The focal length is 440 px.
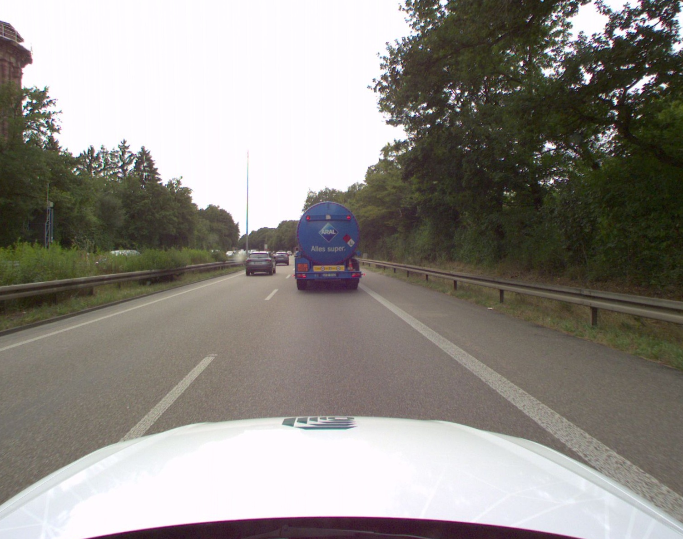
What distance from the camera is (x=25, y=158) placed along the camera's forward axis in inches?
1293

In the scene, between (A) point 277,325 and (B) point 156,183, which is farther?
(B) point 156,183

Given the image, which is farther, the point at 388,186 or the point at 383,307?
the point at 388,186

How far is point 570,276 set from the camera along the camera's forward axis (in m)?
15.3

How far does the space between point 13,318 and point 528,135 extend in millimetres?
14044

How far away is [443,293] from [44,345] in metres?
12.2

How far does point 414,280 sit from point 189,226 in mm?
62446

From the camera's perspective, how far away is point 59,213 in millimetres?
41788

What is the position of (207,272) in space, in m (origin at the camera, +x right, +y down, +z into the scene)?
(-8.96, 0.20, 28.60)

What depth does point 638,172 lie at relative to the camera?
13029 millimetres

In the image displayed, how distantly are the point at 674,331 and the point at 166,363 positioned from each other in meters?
8.02

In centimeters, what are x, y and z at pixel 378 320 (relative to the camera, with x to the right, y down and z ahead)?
(76, 107, 963)

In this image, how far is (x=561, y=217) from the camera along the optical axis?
1544cm

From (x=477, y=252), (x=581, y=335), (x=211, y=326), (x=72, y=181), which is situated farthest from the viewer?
(x=72, y=181)

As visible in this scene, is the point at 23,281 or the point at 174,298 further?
the point at 174,298

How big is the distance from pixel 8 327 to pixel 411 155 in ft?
61.9

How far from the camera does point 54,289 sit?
10942 millimetres

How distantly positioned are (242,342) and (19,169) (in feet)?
110

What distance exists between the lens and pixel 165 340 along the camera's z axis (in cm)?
756

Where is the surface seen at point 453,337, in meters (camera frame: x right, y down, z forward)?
(1.92, 1.16, 7.90)

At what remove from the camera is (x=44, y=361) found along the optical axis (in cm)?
609

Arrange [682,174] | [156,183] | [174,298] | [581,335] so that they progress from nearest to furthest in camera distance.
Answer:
[581,335], [682,174], [174,298], [156,183]

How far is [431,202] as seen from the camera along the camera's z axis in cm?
3041
